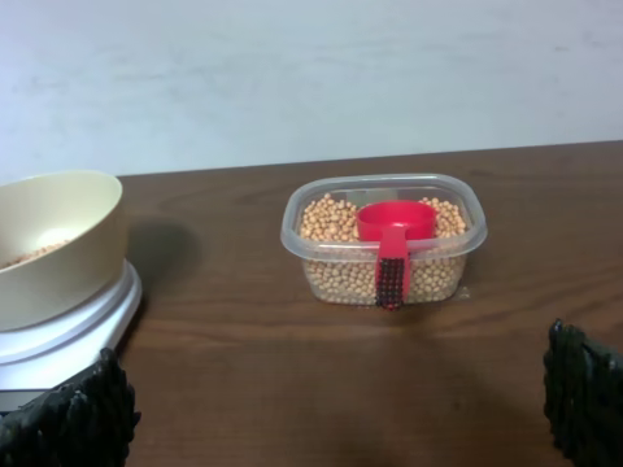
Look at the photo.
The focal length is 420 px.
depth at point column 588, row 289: 34.0 centimetres.
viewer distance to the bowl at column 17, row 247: 39.7 centimetres.
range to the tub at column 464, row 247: 29.6 centimetres.
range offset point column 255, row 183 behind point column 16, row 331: 26.3 centimetres.
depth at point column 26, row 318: 30.1 centimetres.
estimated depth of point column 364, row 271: 31.8 centimetres.
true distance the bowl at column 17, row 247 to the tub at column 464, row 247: 39.5 centimetres.
